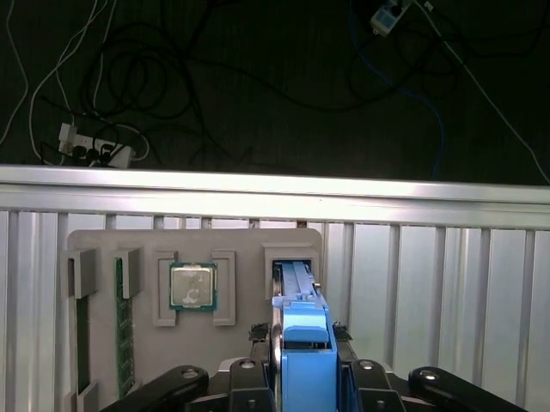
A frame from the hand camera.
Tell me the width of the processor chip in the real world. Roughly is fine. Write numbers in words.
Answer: Three centimetres.
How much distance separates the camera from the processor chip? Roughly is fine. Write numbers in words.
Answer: Twenty-six centimetres.
